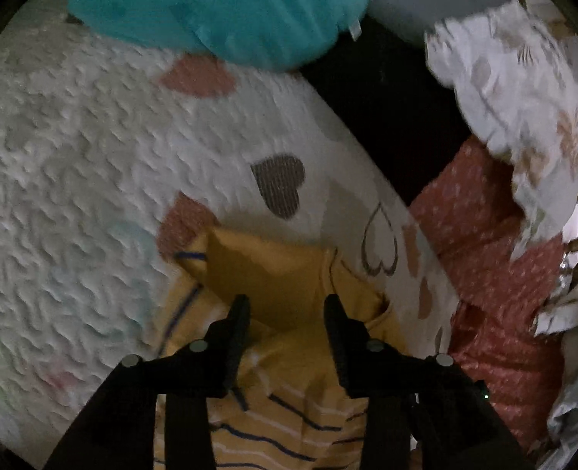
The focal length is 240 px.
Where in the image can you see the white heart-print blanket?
[78, 172]

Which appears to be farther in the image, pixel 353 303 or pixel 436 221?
pixel 436 221

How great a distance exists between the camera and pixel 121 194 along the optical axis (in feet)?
0.537

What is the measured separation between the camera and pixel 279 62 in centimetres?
25.0

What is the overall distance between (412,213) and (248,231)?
431 millimetres

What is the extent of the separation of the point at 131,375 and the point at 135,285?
0.123m

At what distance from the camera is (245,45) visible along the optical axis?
0.681 ft

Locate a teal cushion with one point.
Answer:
(221,15)

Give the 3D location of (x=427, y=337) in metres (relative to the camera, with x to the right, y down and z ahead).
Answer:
(0.330, 0.244, 0.456)

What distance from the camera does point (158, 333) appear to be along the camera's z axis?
0.158m

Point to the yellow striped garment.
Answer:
[290, 364]

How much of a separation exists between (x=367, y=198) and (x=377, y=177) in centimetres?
7.4

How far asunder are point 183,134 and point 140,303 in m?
0.165

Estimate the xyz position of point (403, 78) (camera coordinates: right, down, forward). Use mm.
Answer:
(191, -262, 297)

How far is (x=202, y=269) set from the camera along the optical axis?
0.186m

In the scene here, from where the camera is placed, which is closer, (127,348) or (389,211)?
(127,348)

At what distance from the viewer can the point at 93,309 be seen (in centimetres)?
13.2

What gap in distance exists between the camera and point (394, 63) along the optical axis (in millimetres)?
285

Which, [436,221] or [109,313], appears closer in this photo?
[109,313]

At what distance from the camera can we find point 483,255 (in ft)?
1.517
